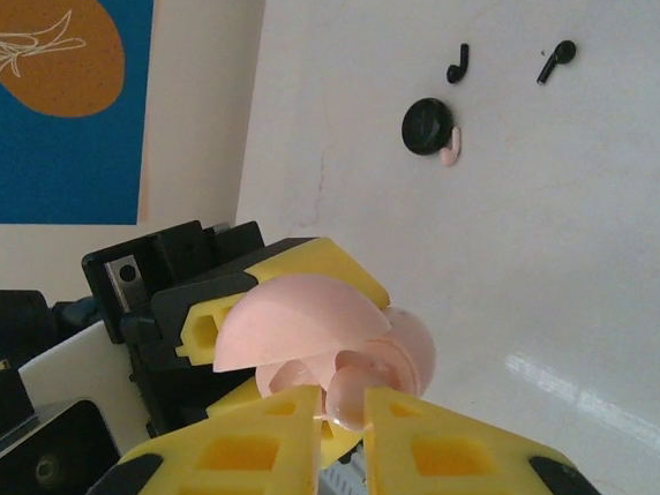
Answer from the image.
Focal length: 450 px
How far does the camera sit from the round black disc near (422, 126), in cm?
38.4 cm
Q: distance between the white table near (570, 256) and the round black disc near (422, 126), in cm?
15.9 cm
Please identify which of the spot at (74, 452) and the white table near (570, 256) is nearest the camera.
the spot at (74, 452)
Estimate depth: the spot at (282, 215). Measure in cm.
59.9 cm
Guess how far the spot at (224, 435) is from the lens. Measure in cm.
7.0 cm
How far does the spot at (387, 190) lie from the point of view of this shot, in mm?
445 mm
